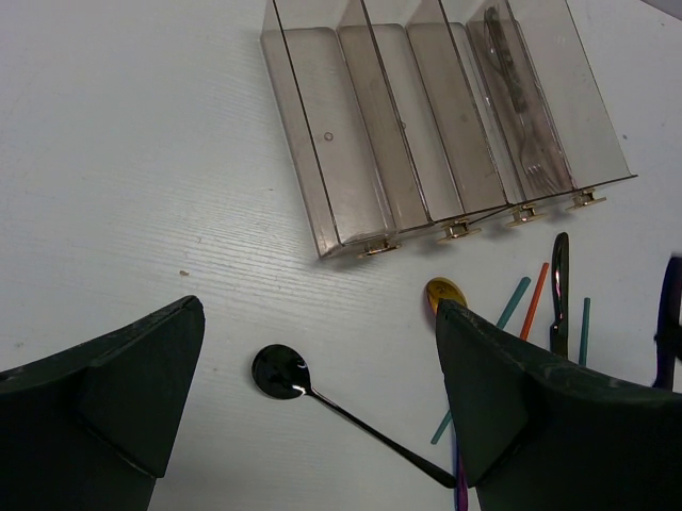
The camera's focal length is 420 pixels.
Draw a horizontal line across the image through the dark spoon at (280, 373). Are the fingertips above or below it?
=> Above.
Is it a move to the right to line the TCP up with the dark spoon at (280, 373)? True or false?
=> False.
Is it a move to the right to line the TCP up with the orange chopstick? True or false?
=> True.
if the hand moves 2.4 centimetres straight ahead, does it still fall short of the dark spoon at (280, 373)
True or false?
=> True.
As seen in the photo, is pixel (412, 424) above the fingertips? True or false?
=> False.
